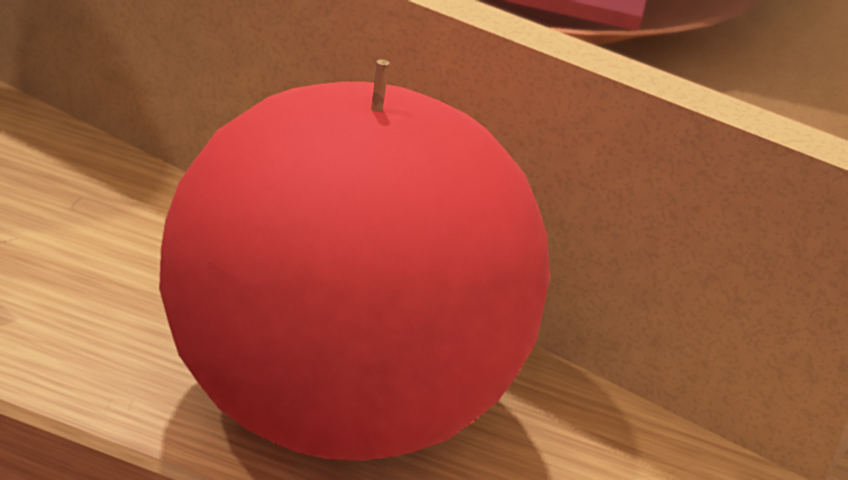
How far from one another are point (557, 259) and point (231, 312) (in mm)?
99

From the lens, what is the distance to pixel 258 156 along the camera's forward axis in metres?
0.26

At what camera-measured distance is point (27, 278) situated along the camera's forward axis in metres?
0.34

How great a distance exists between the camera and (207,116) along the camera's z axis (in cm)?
37.7

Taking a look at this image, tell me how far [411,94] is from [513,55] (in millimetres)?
40

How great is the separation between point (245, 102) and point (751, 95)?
0.20 meters

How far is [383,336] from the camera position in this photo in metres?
0.25

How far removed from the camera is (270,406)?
26.2 centimetres

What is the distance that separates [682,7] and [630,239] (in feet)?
0.78

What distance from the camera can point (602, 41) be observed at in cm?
49.1

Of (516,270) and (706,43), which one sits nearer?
(516,270)

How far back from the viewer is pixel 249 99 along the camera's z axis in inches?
14.39

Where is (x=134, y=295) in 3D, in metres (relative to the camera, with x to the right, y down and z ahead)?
(-0.071, 0.014, 0.335)

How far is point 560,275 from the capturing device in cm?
32.9

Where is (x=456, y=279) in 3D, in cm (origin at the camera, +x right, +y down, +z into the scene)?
(0.6, 0.7, 25.5)

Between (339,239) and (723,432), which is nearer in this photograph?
(339,239)

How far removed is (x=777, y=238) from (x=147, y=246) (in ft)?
0.53

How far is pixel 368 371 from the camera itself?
25.3 centimetres

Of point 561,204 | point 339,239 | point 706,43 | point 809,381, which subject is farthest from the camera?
point 706,43

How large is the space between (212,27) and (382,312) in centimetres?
14.2

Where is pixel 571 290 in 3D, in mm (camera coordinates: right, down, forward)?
(36, 12, 328)

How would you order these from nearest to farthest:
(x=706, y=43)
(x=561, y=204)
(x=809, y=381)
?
(x=809, y=381) < (x=561, y=204) < (x=706, y=43)
